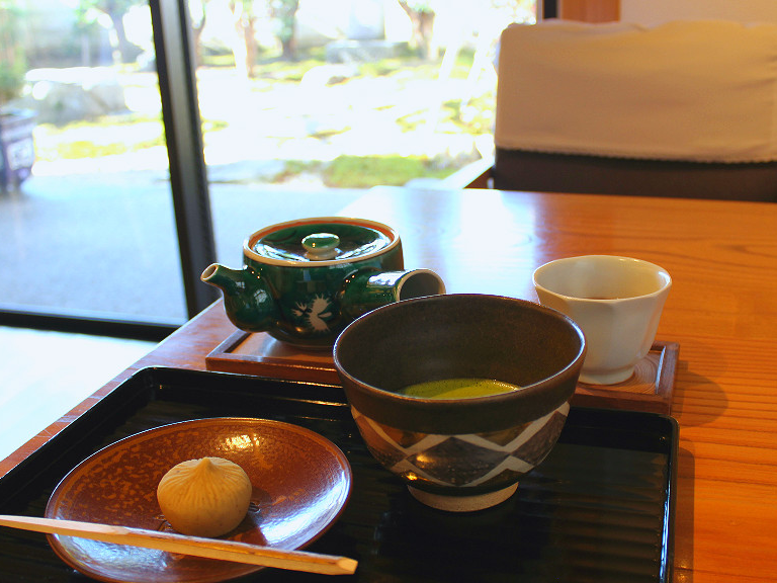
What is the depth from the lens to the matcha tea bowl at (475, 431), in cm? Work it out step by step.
Edge pixels: (332, 352), (585, 352)
Physical size across the line of sight ≈ 14.2 cm
Apparent size = 585 − 332 = 253 px
Focal length ≈ 790 px
Depth = focal length × physical size ÷ apparent size = 790 × 14.2 ÷ 253 = 44.3 cm
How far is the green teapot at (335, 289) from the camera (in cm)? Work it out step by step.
Edge pixels: (229, 320), (399, 237)
Physical size across the line of sight ≈ 14.7 cm
Apparent size = √((399 − 229)² + (320 − 237)²) = 189 px
Depth = focal length × physical size ÷ apparent size = 790 × 14.7 ÷ 189 = 61.4 cm
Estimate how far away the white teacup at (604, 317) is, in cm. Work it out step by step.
Edge pixels: (533, 284), (672, 284)
Physical size across the line of sight ≈ 9.9 cm
Apparent size = 672 − 533 = 139 px
Depth = focal length × physical size ÷ apparent size = 790 × 9.9 ÷ 139 = 56.3 cm
